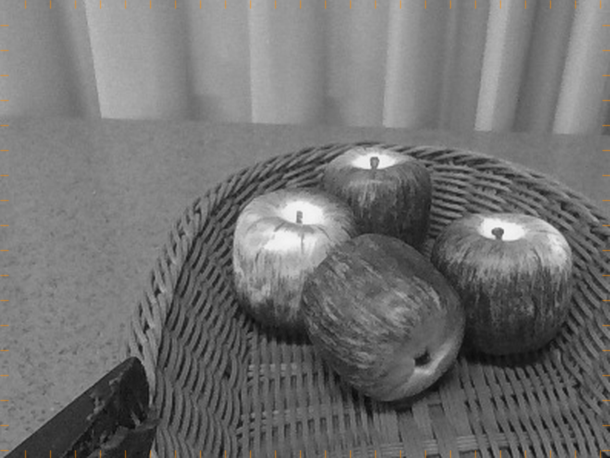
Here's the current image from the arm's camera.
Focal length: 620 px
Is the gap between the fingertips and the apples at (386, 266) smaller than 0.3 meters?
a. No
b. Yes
b
